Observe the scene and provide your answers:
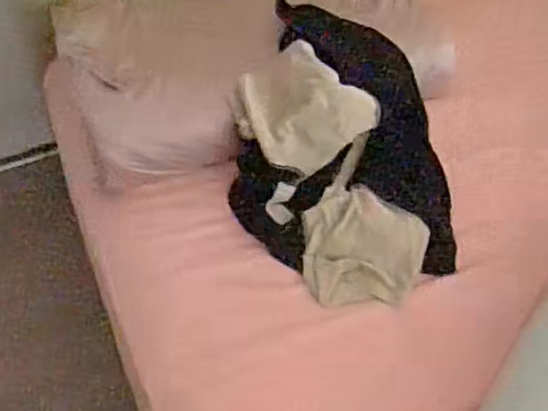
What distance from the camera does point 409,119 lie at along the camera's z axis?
1.008m

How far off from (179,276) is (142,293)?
0.059 m

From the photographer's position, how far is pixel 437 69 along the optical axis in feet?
3.370

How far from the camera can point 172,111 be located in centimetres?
93.4

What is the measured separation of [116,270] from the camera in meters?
0.932

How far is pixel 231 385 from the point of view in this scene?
92.1 centimetres

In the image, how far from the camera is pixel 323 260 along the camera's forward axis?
36.03 inches

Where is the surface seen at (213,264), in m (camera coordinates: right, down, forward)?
(-0.089, 0.084, 0.953)

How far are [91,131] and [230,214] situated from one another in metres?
0.234

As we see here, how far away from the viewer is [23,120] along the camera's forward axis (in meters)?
1.211

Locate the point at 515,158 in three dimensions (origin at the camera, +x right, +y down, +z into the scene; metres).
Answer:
(0.385, -0.079, 1.111)

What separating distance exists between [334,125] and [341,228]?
14.4 cm

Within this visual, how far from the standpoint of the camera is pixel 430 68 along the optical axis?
1015 millimetres

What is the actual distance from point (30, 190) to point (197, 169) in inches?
10.56

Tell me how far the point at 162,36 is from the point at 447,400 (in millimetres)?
644

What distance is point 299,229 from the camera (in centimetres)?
94.5

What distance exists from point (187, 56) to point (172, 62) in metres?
0.027

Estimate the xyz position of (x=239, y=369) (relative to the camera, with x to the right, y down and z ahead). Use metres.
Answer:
(-0.049, 0.225, 0.927)
